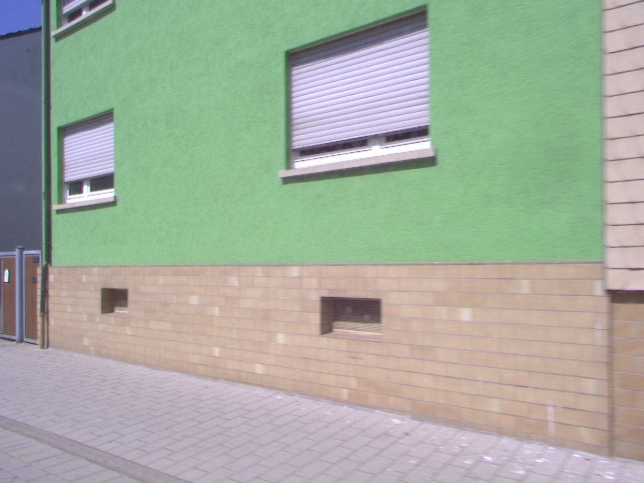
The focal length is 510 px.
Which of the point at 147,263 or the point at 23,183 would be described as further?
the point at 23,183

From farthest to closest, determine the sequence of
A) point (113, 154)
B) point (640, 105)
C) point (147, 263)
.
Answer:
point (113, 154) > point (147, 263) > point (640, 105)

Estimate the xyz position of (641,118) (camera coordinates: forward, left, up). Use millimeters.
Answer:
(3661, -2307, 852)

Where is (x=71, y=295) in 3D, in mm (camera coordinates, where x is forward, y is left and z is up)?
(8518, 4162, -874)

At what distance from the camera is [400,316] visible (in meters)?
4.79

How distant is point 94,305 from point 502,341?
643 cm

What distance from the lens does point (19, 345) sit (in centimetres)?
932

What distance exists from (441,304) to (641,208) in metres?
1.71

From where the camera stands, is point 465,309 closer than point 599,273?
No

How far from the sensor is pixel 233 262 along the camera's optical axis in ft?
20.7

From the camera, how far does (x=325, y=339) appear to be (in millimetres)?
5331

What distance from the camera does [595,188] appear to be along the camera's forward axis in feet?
12.8

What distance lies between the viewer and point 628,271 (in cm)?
369

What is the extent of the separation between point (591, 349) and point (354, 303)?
7.55 ft

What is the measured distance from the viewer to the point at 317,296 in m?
5.42

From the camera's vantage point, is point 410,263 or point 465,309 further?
point 410,263

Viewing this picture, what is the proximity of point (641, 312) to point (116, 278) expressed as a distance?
683cm

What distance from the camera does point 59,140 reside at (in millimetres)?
9071

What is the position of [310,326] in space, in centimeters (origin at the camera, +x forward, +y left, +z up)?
(544, 12, -88)

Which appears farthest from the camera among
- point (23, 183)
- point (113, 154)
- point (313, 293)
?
point (23, 183)

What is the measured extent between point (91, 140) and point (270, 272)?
15.3 feet

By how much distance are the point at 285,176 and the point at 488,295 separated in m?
2.59

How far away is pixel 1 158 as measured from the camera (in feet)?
48.4
